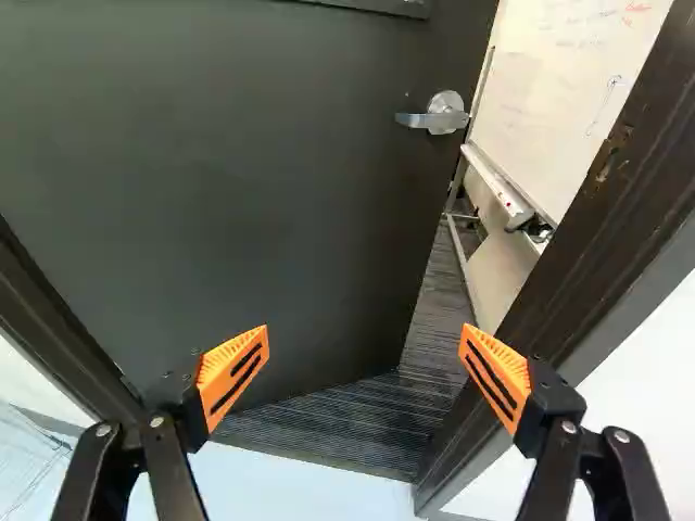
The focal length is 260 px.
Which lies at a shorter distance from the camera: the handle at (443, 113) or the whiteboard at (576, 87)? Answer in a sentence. Between the whiteboard at (576, 87) and the handle at (443, 113), the nearer to the camera turns out to be the handle.
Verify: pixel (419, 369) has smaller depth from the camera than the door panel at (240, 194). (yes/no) no
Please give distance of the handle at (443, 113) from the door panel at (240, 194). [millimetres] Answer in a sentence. A string stretched from the handle at (443, 113) to the door panel at (240, 194) would measure 438 millimetres.
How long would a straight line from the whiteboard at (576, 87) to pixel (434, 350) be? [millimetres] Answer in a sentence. distance from the whiteboard at (576, 87) to pixel (434, 350) is roughly 1122 millimetres
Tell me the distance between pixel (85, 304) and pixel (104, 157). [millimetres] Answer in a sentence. The segment joining pixel (85, 304) and pixel (104, 157) has a length of 341 millimetres.
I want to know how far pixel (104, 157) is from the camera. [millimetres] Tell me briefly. Pixel (104, 157) has a depth from the camera of 423 millimetres.
